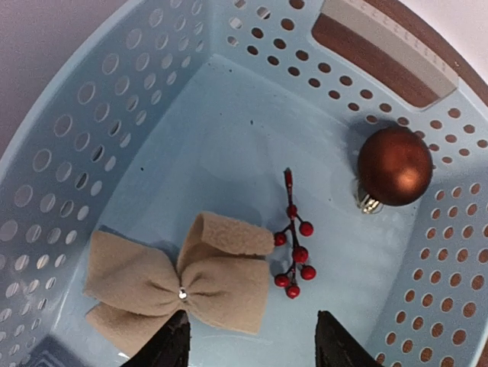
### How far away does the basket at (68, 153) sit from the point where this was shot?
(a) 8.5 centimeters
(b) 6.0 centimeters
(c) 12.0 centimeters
(a)

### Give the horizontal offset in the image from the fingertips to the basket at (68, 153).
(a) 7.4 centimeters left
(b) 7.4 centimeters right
(a)

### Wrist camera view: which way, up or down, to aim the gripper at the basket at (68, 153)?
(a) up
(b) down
(a)

